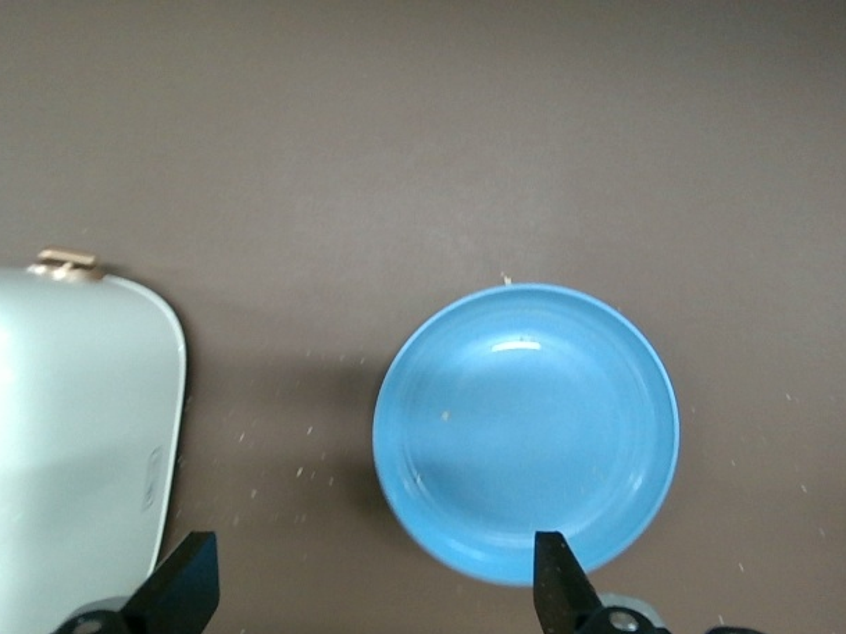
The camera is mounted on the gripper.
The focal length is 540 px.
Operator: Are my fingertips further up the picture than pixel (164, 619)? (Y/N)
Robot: Y
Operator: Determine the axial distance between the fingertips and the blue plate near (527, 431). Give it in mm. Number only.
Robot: 202
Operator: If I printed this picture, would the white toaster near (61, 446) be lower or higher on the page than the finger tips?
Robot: higher
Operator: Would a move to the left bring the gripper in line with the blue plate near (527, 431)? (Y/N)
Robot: N
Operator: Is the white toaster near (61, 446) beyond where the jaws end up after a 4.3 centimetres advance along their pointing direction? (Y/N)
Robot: Y
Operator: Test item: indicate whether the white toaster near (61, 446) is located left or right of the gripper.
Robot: left
